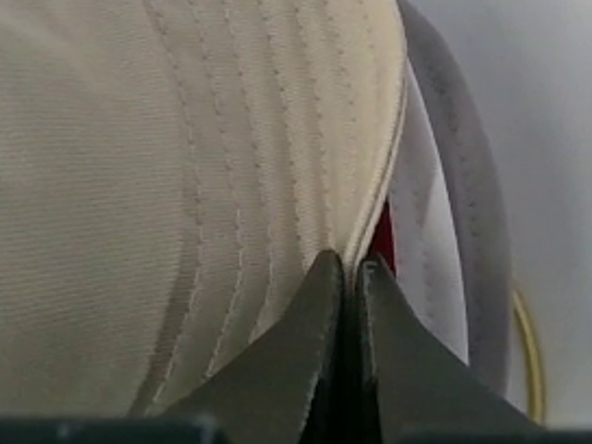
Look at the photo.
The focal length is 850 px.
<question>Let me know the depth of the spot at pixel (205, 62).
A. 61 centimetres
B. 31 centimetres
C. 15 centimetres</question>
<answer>C</answer>
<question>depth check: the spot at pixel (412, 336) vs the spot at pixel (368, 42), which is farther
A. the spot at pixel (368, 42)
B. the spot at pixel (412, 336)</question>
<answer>A</answer>
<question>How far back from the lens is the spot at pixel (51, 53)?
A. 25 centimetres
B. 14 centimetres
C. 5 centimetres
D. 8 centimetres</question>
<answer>B</answer>
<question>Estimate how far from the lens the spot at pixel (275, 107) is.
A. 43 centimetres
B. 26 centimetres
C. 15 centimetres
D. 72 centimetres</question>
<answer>C</answer>
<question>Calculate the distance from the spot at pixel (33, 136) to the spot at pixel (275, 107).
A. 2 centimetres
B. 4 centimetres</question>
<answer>B</answer>
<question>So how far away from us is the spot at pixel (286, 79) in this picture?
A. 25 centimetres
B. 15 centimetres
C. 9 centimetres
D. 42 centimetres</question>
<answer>B</answer>
